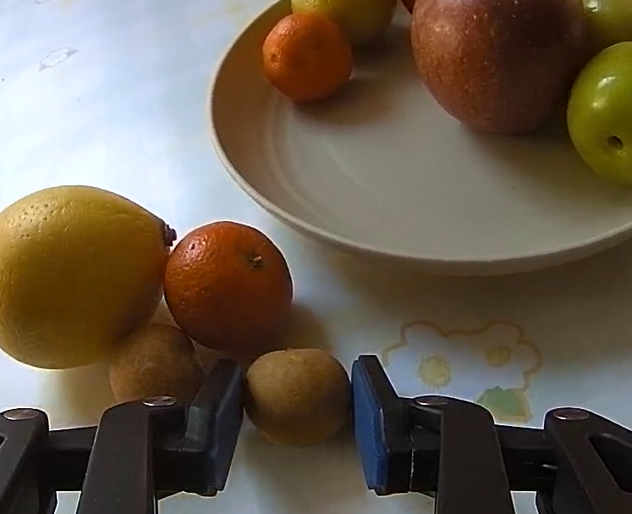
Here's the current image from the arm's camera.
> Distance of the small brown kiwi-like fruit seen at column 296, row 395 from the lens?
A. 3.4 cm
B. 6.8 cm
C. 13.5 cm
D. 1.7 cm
C
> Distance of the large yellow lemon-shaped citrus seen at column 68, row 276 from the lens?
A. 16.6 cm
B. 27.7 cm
A
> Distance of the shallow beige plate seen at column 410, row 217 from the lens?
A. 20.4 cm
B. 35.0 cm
A
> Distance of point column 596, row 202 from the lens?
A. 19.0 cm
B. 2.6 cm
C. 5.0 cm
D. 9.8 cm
A
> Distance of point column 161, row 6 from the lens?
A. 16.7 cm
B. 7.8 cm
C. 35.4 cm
C
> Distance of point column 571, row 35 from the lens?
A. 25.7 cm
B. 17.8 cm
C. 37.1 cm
B
